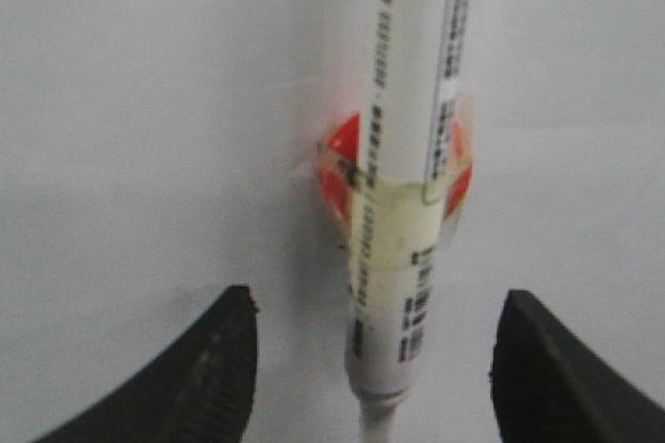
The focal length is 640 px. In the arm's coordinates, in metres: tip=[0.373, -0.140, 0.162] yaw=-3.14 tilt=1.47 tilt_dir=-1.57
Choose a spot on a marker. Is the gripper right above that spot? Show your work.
Marker: pixel (407, 124)
Where the gripper would land: (379, 332)
Error right in the image ≈ 0.002 m
Error up in the image ≈ 0.000 m
Image right, in the arm's axes = (cos(yaw), sin(yaw)) = (cos(-3.14), sin(-3.14)) = (-1.000, -0.002)
Image up, in the arm's axes = (-sin(yaw), cos(yaw)) = (0.002, -1.000)
Move = error right · image right + error up · image up = 0.002 · (-1.000, -0.002) + 0.000 · (0.002, -1.000) = (-0.002, 0.000) m
New position = tip + move = (0.373, -0.140) + (-0.002, 0.000) = (0.371, -0.140) m
Distance to move = √((-0.002)² + 0.000²) = 0.002 m
Lined up (within 0.02 m)? 0.002 < 0.02, so yes
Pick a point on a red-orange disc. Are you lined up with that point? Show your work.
Red-orange disc: pixel (449, 160)
Where the gripper would land: (379, 332)
Error right in the image ≈ 0.010 m
Error up in the image ≈ 0.007 m
Image right, in the arm's axes = (cos(yaw), sin(yaw)) = (cos(-3.14), sin(-3.14)) = (-1.000, -0.002)
Image up, in the arm's axes = (-sin(yaw), cos(yaw)) = (0.002, -1.000)
Move = error right · image right + error up · image up = 0.010 · (-1.000, -0.002) + 0.007 · (0.002, -1.000) = (-0.010, -0.007) m
New position = tip + move = (0.373, -0.140) + (-0.010, -0.007) = (0.363, -0.147) m
Distance to move = √((-0.010)² + (-0.007)²) = 0.012 m
Lined up (within 0.02 m)? 0.012 < 0.02, so yes
